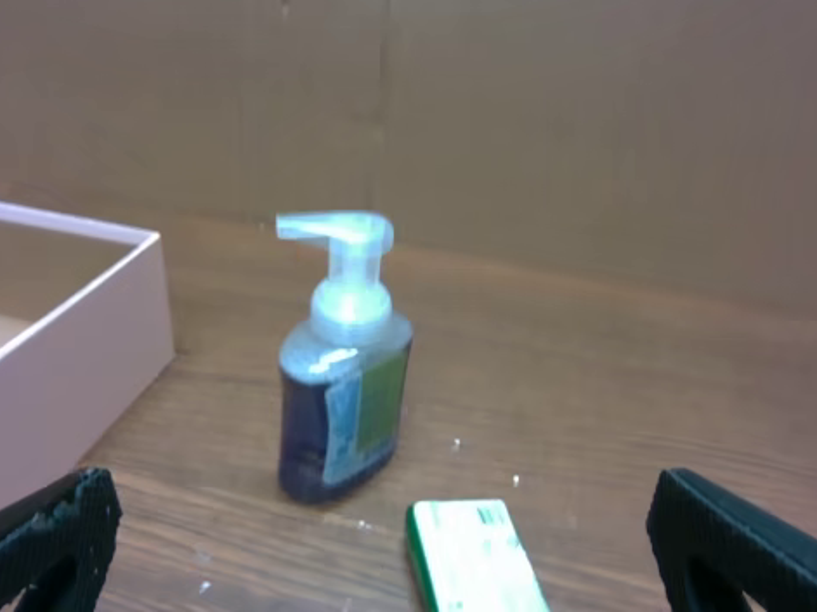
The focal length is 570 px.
Question: Distance the end effector must still advance to draw even with the bottle at (347, 349)? In meters, please. Roughly is fine. Tell me briefly.
Answer: Estimated 0.18 m.

Question: Where does the bottle at (347, 349) sit, left or right, with respect to the gripper? Tell me briefly.
Answer: Going by the photo, left.

